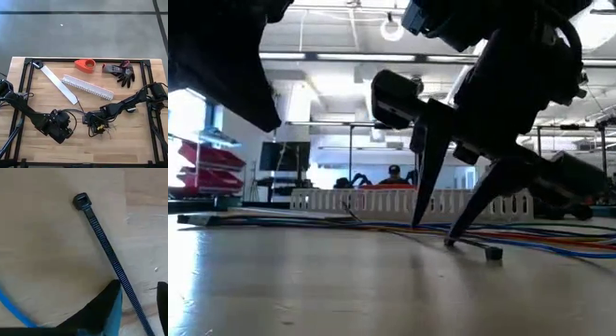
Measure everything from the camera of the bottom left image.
est. distance the spot at 22,213 to the spot at 132,246 (centimeters): 5.4
the spot at 38,304 camera range (centimeters): 8.7
the spot at 22,213 observed depth (centimeters): 8.4
measured depth of the spot at 149,191 (centimeters): 9.8
the spot at 131,296 camera depth (centimeters): 9.7
